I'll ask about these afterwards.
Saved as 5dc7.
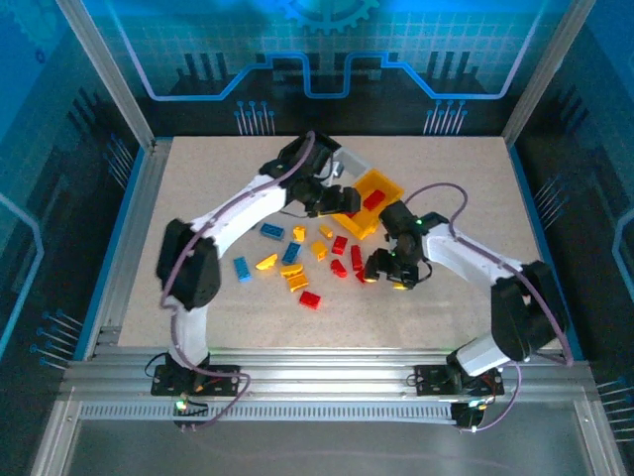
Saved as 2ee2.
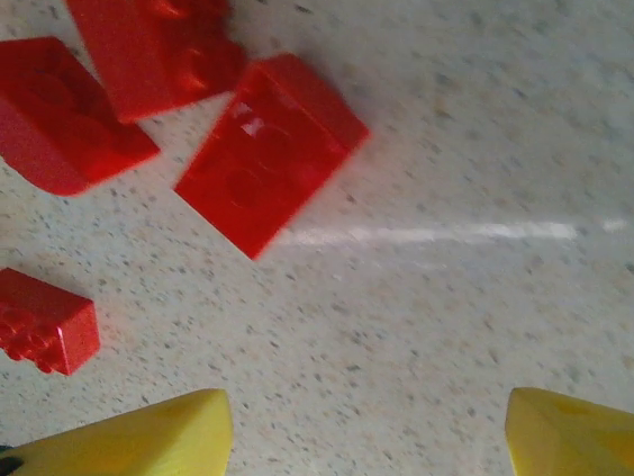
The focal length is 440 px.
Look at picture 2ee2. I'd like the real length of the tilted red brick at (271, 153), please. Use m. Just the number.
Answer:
0.051
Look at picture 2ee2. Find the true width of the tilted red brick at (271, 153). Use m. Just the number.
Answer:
0.030
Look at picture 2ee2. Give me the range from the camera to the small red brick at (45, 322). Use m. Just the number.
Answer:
0.185
